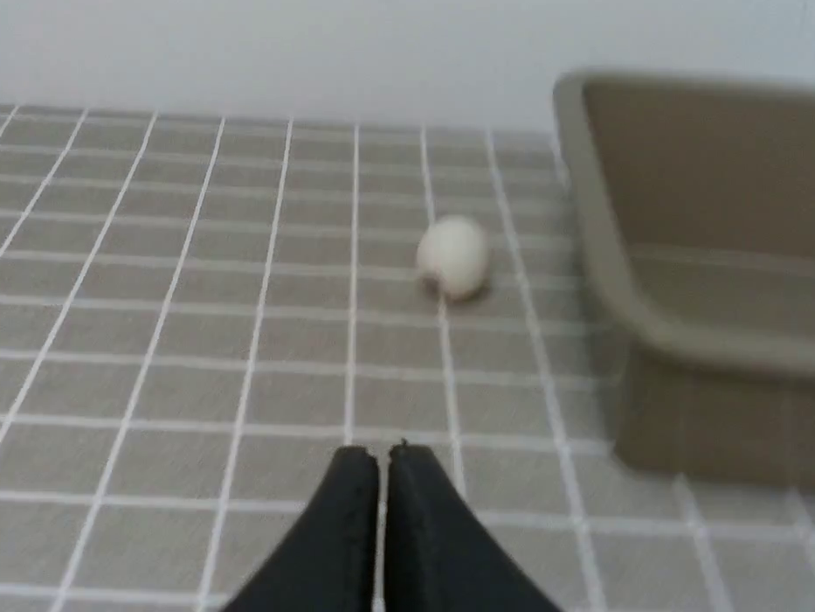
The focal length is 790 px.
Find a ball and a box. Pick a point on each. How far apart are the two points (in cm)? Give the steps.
Ball: pixel (452, 255), depth ~ 41.3 cm
Box: pixel (604, 244), depth ~ 30.8 cm
Offset in the image plane ~ 4.8 cm
Depth offset = 41.3 - 30.8 = 10.5 cm
Straight-line distance = sqrt(offset in the image plane**2 + depth offset**2) = sqrt(4.8**2 + 10.5**2) = 11.5 cm
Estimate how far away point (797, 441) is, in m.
0.310
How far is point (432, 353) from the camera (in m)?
0.388
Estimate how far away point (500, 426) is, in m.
0.355
